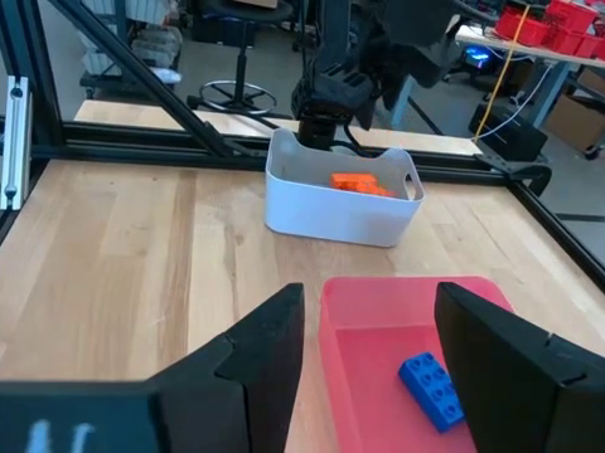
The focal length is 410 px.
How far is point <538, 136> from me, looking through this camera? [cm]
Approximately 273.4 cm.
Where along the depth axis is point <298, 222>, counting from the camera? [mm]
About 493 mm.
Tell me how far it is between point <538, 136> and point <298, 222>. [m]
They're about 2.855 m apart.
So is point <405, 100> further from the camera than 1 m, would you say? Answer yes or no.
yes
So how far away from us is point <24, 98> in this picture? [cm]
Looks like 48.3 cm.
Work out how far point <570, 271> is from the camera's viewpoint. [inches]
It's 21.3 in away.
